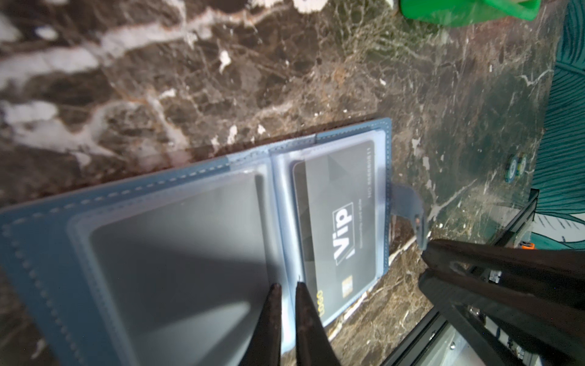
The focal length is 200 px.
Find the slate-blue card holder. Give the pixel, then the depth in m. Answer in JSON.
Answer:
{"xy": [47, 238], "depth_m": 0.053}

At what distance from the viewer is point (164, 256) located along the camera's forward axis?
0.219 feet

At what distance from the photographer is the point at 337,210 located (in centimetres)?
10.4

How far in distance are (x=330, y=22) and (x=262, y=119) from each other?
5.5 cm

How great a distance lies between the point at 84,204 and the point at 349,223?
4.17 inches

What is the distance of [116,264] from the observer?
0.061m

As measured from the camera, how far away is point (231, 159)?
0.077 metres

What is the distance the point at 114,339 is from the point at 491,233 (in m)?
0.432

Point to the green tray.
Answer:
(468, 10)

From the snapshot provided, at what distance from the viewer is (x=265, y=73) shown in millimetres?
83

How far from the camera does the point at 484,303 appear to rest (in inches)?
3.57

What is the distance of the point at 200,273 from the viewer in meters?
0.073

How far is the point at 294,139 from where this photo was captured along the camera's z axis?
0.301 feet

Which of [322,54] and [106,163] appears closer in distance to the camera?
[106,163]

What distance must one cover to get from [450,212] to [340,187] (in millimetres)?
180

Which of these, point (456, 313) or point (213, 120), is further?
point (456, 313)

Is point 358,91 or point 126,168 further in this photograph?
point 358,91

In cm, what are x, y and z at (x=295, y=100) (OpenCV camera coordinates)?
(0.4, -3.2, 9.2)

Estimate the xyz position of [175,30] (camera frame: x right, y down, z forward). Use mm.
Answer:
(-35, -43, 65)
